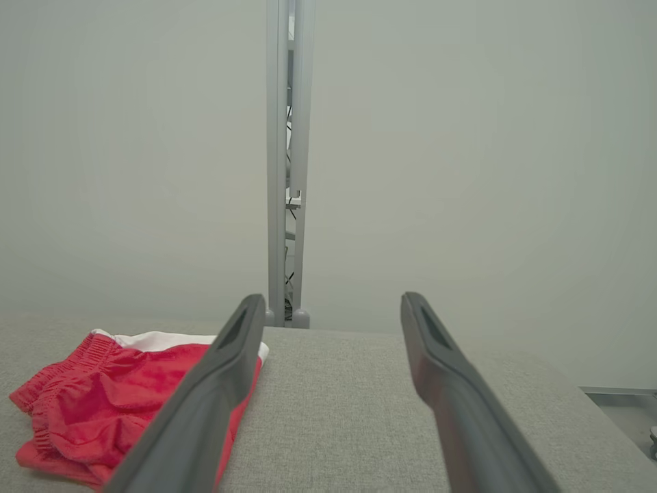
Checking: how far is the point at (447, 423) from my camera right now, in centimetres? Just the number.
7.0
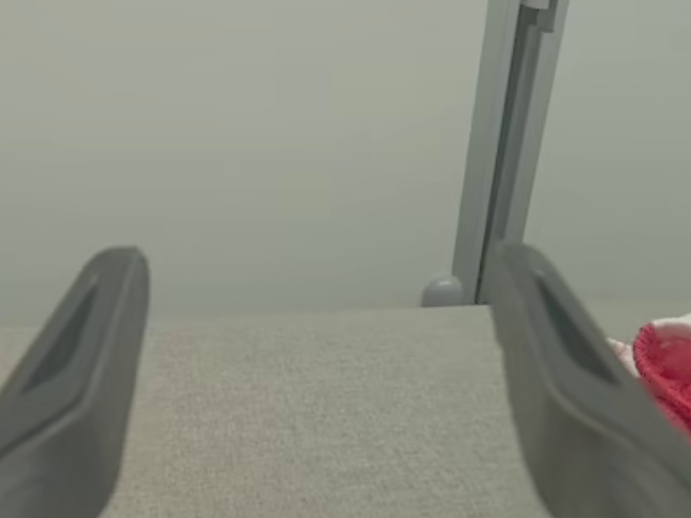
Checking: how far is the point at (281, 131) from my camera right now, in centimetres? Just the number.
68.4
